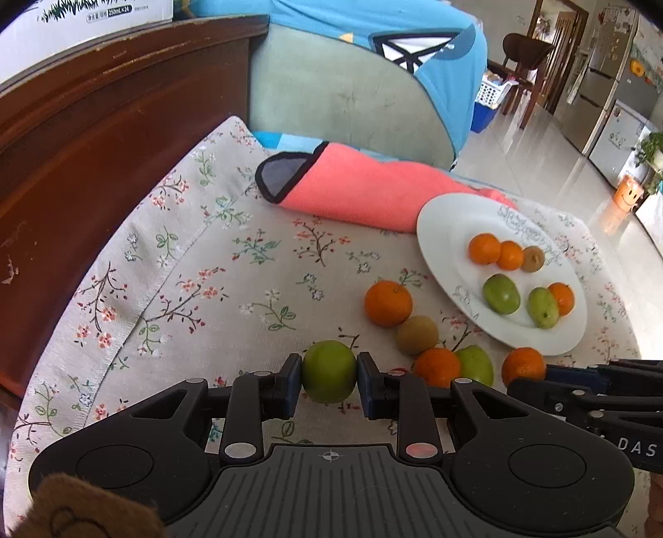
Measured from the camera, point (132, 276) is 195 mm away.
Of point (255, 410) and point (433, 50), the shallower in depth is point (255, 410).
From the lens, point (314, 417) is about 171 mm away.
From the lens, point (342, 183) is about 278 mm away.
